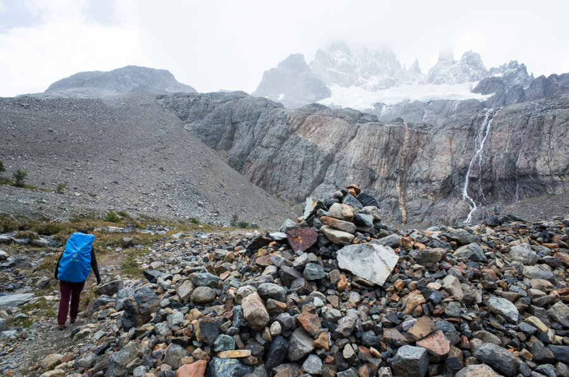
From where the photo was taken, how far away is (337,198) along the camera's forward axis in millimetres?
10016

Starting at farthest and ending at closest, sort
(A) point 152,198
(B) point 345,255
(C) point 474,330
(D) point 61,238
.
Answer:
1. (A) point 152,198
2. (D) point 61,238
3. (B) point 345,255
4. (C) point 474,330

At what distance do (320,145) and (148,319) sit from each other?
63.9 metres

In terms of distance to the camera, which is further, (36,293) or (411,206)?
(411,206)

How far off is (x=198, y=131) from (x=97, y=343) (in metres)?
75.5

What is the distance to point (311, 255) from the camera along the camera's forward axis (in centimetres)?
671

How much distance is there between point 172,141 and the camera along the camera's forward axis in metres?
63.0

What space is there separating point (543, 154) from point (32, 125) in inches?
3683

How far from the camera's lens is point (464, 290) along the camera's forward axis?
18.8ft

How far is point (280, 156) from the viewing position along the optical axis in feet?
225

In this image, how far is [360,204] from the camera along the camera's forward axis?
9914 mm

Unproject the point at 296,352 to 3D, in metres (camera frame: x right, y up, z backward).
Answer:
(0.21, -2.99, -4.52)

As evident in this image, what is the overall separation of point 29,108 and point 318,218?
68.7m

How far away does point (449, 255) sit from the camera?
23.3 feet

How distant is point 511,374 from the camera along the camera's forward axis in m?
4.04

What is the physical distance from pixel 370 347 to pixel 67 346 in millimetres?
6761

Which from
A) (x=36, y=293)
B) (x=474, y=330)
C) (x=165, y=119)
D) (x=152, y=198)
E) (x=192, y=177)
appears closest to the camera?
(x=474, y=330)

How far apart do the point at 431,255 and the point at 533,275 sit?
2.43 meters

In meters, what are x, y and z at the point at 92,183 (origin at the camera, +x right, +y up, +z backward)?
(-25.63, 0.72, -33.09)

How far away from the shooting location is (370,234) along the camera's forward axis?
7980 mm

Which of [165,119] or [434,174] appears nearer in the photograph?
[434,174]

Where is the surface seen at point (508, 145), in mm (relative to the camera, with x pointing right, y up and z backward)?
(46647, 9014, -51562)

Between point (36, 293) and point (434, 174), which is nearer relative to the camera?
point (36, 293)
